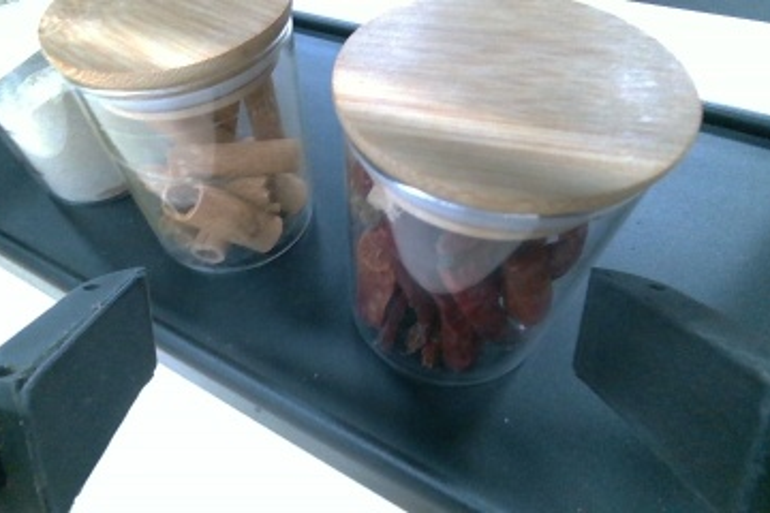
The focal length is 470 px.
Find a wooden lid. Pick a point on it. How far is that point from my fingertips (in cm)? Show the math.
Where the fingertips would meet: at (358, 291), depth ~ 11.2 cm
Wooden lid: at (516, 103), depth ~ 8.6 cm
Ahead = object depth - fingertip depth = 8.6 - 11.2 = -2.6 cm
Right of the fingertips ~ 2.7 cm
Down from the fingertips ~ -3.7 cm
Distance = sqrt(ahead**2 + right**2 + down**2) = sqrt((-2.6)**2 + 2.7**2 + (-3.7)**2) = 5.3 cm
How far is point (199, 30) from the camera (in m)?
0.11
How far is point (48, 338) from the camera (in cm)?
6.7
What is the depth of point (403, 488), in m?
0.13
